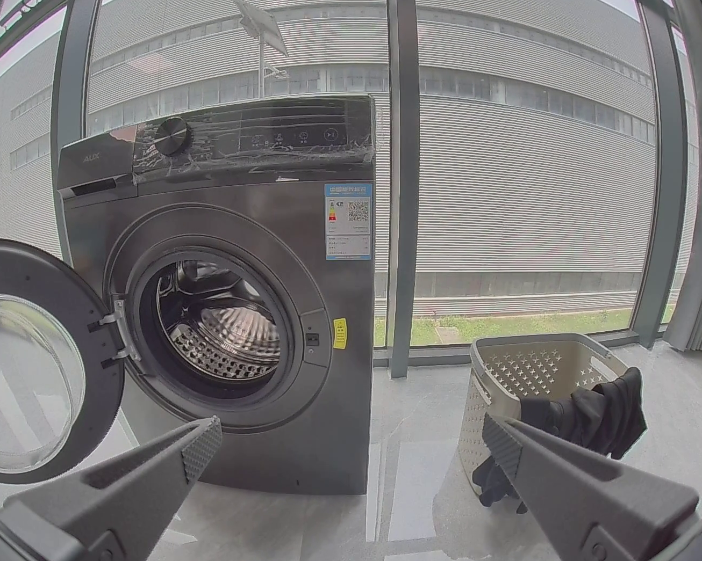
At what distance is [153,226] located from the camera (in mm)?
393

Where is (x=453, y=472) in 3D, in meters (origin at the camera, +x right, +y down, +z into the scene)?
(0.281, 0.524, 0.646)

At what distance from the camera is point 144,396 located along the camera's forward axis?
1.618ft

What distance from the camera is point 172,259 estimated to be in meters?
0.409

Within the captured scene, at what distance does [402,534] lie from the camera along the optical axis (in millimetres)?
487

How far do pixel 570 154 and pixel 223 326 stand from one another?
4.861ft

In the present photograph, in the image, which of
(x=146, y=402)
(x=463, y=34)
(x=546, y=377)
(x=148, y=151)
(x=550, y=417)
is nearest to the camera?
(x=148, y=151)

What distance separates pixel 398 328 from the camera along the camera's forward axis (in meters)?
1.017

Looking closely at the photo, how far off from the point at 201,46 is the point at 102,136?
869mm

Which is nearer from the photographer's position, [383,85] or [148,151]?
[148,151]

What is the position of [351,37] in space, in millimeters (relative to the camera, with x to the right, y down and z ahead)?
(7, -906, 837)

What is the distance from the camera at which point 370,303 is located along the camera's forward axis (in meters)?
0.429

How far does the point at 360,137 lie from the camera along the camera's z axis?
1.147ft

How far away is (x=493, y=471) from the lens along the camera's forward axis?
1.474ft

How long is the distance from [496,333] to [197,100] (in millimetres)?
1620

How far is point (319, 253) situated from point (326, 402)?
274 millimetres

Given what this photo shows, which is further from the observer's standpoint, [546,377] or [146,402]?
[546,377]

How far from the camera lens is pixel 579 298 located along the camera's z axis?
1.151m

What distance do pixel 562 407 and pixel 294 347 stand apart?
517 millimetres

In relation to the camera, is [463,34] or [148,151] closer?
[148,151]

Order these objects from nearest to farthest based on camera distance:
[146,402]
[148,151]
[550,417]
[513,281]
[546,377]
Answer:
[148,151], [550,417], [146,402], [546,377], [513,281]

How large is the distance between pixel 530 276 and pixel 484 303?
0.825ft

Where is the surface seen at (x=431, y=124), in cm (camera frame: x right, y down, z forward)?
(30.3, -58.3, 93.9)
